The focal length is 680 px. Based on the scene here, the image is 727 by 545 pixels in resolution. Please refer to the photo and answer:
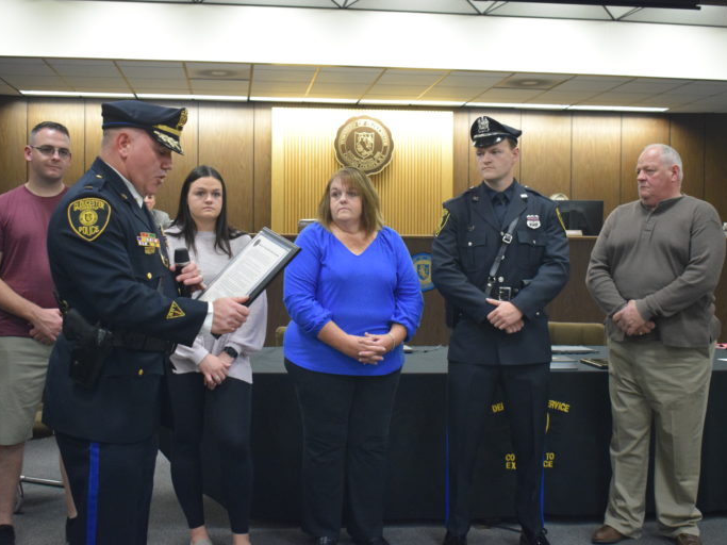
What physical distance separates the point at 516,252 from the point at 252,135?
7.00 meters

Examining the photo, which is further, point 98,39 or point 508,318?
point 98,39

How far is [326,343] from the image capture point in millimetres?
2668

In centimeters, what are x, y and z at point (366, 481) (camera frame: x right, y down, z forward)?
(1, 84, 275)

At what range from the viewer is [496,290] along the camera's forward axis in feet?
9.36

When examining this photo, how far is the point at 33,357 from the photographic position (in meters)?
2.85

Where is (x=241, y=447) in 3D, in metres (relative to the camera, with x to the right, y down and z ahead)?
(-0.47, 0.68, 2.64)

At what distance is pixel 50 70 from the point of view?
24.7 ft

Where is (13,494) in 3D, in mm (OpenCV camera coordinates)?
(-1501, 951, 2929)

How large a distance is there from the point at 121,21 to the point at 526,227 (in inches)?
226

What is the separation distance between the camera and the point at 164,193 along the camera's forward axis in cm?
915

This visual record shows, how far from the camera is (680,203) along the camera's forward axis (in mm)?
3018

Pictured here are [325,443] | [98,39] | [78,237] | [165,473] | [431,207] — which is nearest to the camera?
[78,237]

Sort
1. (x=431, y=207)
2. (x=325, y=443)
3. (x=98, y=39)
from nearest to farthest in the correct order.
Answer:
(x=325, y=443) < (x=98, y=39) < (x=431, y=207)

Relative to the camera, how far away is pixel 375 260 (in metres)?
2.79

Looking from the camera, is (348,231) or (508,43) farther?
(508,43)

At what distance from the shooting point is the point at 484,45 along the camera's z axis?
299 inches

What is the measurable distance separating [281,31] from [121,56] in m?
1.68

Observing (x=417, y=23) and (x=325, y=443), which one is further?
(x=417, y=23)

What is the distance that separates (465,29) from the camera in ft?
24.8

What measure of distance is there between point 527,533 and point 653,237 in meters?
1.39

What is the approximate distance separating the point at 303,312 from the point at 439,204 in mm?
7094

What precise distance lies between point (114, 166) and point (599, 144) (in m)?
9.23
